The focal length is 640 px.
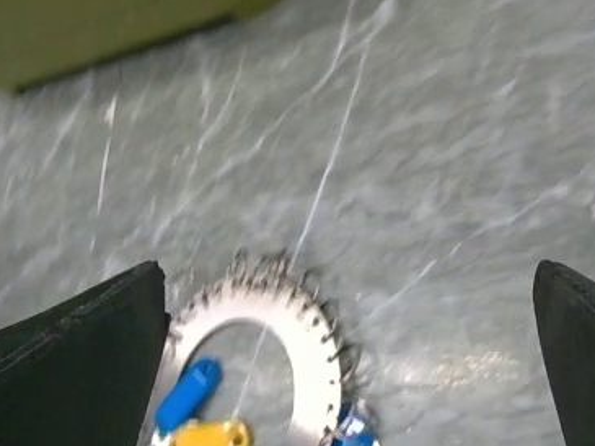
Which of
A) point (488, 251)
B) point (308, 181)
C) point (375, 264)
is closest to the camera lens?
point (488, 251)

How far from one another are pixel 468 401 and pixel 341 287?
0.093 m

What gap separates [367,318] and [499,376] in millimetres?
76

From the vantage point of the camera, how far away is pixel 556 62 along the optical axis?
0.322m

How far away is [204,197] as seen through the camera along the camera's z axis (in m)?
0.427

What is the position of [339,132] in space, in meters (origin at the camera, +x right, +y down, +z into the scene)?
(0.026, -0.054, 0.384)

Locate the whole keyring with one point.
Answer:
[321, 375]

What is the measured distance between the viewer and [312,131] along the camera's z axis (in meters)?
0.396

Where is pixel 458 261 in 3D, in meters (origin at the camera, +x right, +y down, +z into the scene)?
(0.082, 0.019, 0.319)

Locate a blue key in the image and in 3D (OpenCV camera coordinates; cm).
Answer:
(189, 391), at (-6.0, 9.5, 37.4)

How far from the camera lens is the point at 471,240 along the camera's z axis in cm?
31.9

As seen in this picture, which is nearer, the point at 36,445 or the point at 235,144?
the point at 36,445

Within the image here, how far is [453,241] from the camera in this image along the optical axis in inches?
12.75

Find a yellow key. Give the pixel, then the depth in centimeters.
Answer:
(209, 445), 35.5 centimeters

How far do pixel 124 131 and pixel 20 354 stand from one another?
41.3 cm

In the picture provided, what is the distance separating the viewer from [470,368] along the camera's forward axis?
11.81 inches

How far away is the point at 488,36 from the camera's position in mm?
349

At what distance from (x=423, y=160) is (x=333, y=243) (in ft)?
0.225

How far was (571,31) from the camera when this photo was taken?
1.057 ft

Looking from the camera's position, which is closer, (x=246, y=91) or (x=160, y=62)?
(x=246, y=91)
